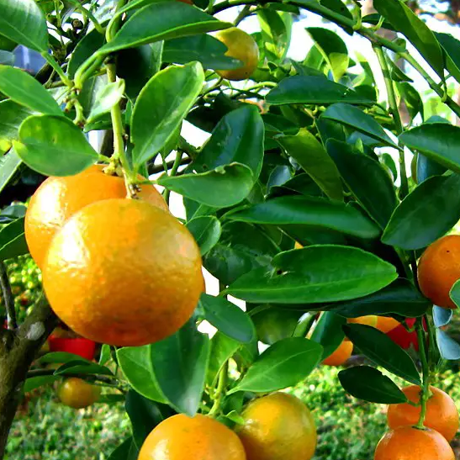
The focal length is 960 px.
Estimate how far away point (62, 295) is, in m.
0.332
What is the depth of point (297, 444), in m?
0.481
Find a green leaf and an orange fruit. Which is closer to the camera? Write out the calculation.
Green leaf: pixel (314, 276), depth ≈ 41.1 cm
Orange fruit: pixel (122, 272), depth ≈ 32.8 cm
Comparison: 32.8 < 41.1
Answer: orange fruit
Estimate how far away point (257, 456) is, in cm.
47.7
